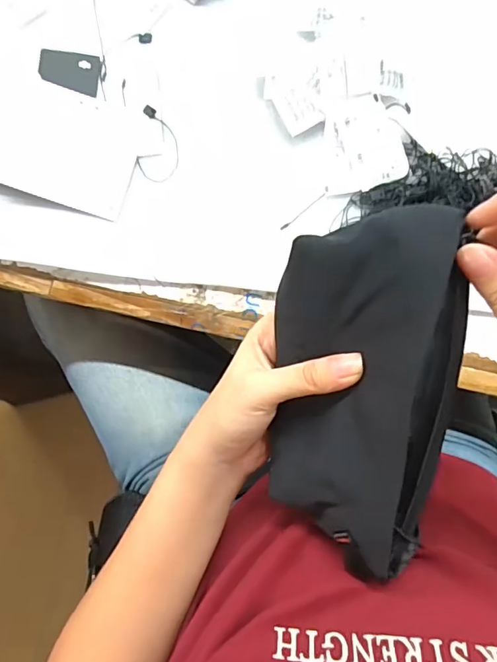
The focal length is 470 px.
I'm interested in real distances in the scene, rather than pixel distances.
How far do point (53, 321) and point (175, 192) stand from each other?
20.9 cm

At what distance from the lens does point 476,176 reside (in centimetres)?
35.7

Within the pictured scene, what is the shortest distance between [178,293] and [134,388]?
4.66 inches

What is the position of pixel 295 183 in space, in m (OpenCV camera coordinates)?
(0.038, -0.118, 0.376)

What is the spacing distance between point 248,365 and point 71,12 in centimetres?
35.3

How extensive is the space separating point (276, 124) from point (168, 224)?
0.389ft

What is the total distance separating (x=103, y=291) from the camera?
400 millimetres

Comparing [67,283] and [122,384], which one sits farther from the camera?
[122,384]

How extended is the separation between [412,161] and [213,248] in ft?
0.556

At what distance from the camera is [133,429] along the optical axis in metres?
0.447

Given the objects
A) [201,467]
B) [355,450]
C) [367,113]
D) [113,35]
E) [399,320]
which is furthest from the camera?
[113,35]

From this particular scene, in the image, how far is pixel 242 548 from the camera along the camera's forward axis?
0.988ft

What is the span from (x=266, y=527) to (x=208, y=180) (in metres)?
0.267

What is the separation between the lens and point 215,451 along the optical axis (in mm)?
272

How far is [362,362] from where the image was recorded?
0.237m

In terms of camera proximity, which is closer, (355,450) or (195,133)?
(355,450)

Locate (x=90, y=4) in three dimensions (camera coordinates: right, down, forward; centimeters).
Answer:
(-13.5, -27.8, 40.1)

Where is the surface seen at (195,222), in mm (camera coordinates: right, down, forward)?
(-44, -90, 389)

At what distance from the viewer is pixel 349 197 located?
0.367 metres

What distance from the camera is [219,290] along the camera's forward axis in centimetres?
38.8

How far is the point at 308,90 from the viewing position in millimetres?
363

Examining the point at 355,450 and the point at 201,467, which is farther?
the point at 201,467

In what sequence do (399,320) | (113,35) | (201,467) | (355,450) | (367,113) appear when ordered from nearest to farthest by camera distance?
(399,320) < (355,450) < (201,467) < (367,113) < (113,35)
